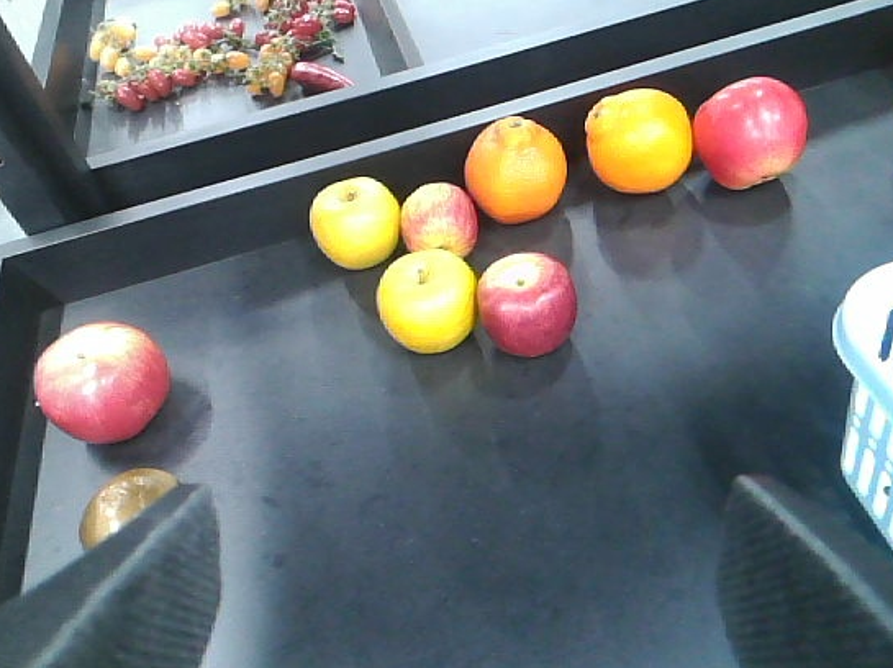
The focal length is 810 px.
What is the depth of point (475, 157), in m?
0.726
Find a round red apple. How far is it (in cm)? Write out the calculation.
Pixel: (104, 375)
Edges: (58, 337), (147, 425)
Apparent span = sqrt((147 - 58)^2 + (425 - 337)^2) = 125 px
True span ≈ 9.4 cm
Depth = focal length * true span / apparent span = 810 * 9.4 / 125 = 60.9 cm
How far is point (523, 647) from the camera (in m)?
0.490
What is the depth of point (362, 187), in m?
0.722
